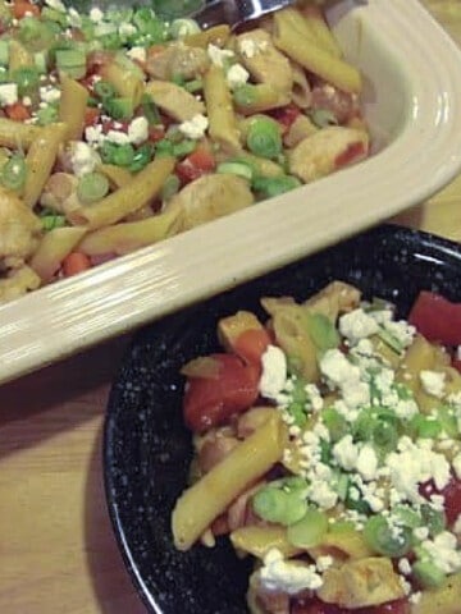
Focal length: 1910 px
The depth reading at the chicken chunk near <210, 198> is 61 centimetres.
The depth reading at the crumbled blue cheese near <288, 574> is 55 centimetres.
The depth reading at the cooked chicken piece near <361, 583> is 54 centimetres.
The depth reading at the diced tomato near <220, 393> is 58 centimetres.
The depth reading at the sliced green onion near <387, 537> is 56 centimetres.
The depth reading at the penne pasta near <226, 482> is 56 centimetres.
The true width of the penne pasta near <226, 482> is 1 centimetre.
